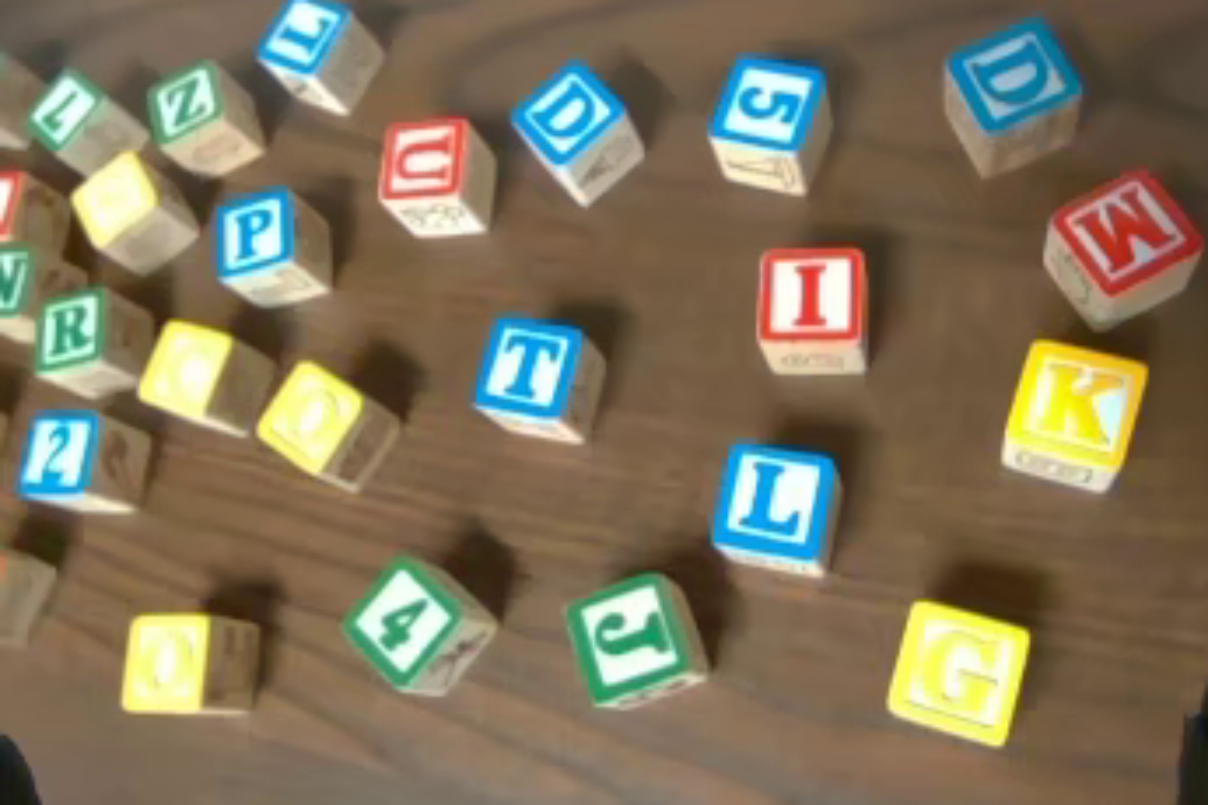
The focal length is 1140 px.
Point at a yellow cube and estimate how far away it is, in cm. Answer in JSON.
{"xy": [957, 680], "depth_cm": 29.1}
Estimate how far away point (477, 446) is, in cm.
38.6
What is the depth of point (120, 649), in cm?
40.5
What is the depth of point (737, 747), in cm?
33.2
